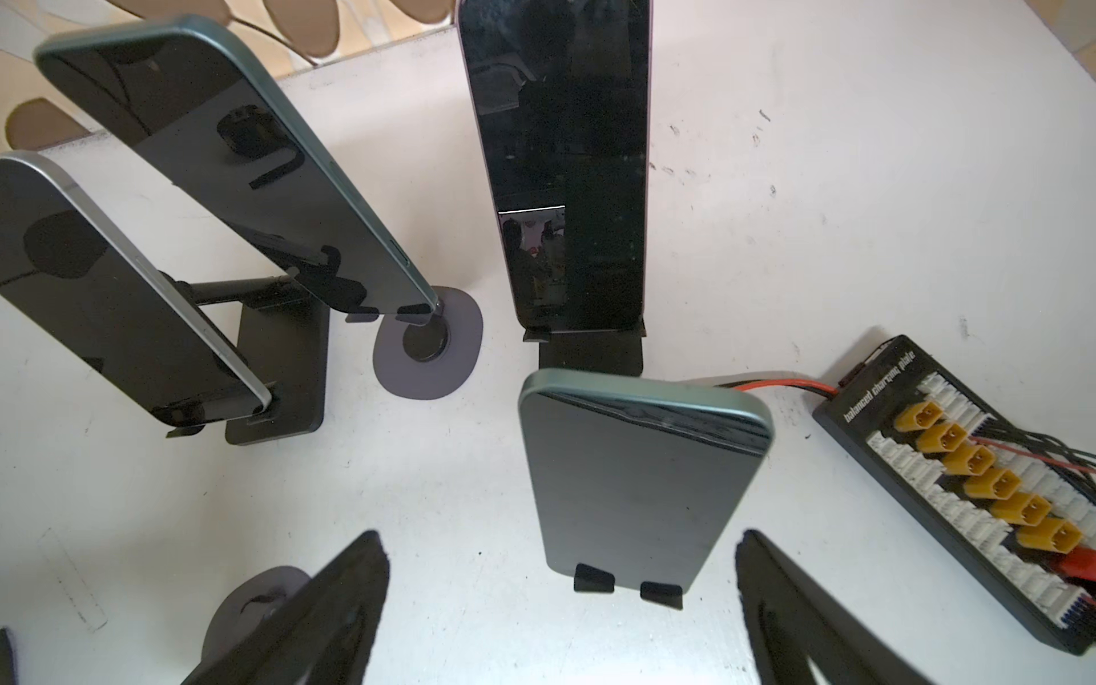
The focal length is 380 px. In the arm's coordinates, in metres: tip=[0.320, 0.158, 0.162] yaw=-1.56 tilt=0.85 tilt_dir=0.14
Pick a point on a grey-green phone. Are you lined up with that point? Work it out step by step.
Grey-green phone: pixel (637, 474)
Spot straight below the gripper: (580, 528)
Gap right in the image ≈ 0.022 m
Gap up in the image ≈ 0.018 m
Image right, in the arm's axes = (cos(yaw), sin(yaw)) = (cos(-1.56), sin(-1.56)) = (0.011, -1.000)
Image up, in the arm's axes = (-sin(yaw), cos(yaw)) = (1.000, 0.011)
Move = gap right * image right + gap up * image up = 0.022 * (0.011, -1.000) + 0.018 * (1.000, 0.011) = (0.018, -0.022) m
Goal = tip + move = (0.320, 0.158) + (0.018, -0.022) = (0.338, 0.136) m
Distance to move = sqrt(0.018^2 + (-0.022)^2) = 0.028 m
Lined up (within 0.02 m)? 0.028 >= 0.02, so no
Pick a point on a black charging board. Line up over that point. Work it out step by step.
Black charging board: pixel (978, 492)
Spot straight below the gripper: (580, 528)
Gap right in the image ≈ 0.201 m
Gap up in the image ≈ 0.012 m
Image right, in the arm's axes = (cos(yaw), sin(yaw)) = (cos(-1.56), sin(-1.56)) = (0.011, -1.000)
Image up, in the arm's axes = (-sin(yaw), cos(yaw)) = (1.000, 0.011)
Move = gap right * image right + gap up * image up = 0.201 * (0.011, -1.000) + 0.012 * (1.000, 0.011) = (0.014, -0.201) m
Goal = tip + move = (0.320, 0.158) + (0.014, -0.201) = (0.334, -0.043) m
Distance to move = sqrt(0.014^2 + (-0.201)^2) = 0.201 m
Already lined up (within 0.02 m)? 0.201 >= 0.02, so no
